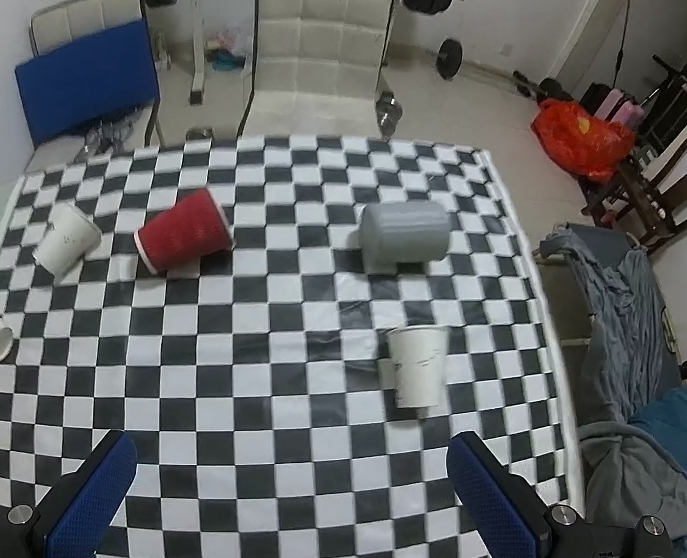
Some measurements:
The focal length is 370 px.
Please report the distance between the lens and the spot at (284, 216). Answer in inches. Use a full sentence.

The range from the camera to the spot at (284, 216) is 20.5 in.

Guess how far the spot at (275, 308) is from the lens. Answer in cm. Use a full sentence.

The distance between the lens and the spot at (275, 308) is 45.5 cm.

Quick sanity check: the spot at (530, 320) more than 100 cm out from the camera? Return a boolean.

False

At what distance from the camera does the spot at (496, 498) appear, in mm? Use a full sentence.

The spot at (496, 498) lies at roughly 79 mm from the camera.

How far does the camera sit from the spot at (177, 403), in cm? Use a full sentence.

The depth of the spot at (177, 403) is 37.7 cm.

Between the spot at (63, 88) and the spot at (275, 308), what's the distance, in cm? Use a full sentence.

The distance of the spot at (63, 88) from the spot at (275, 308) is about 106.0 cm.

